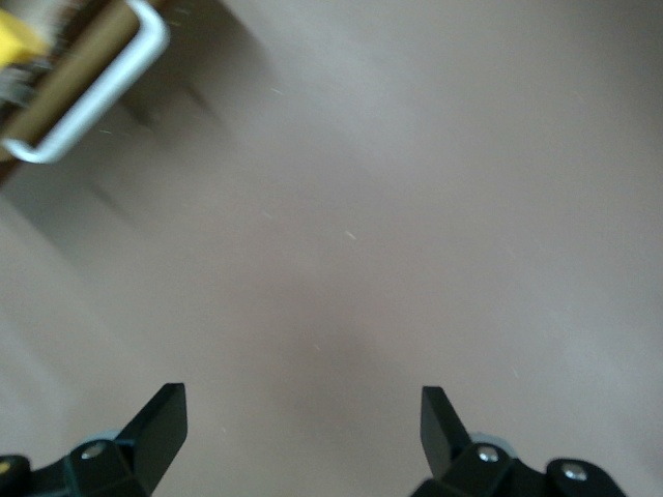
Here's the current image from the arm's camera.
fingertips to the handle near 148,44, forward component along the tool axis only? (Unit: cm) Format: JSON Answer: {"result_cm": 17.9}
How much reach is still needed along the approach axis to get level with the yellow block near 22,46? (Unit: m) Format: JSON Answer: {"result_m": 0.177}
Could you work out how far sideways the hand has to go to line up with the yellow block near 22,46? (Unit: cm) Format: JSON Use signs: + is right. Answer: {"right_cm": -23.3}
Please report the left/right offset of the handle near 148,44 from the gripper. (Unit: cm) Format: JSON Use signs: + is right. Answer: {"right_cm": -13.5}
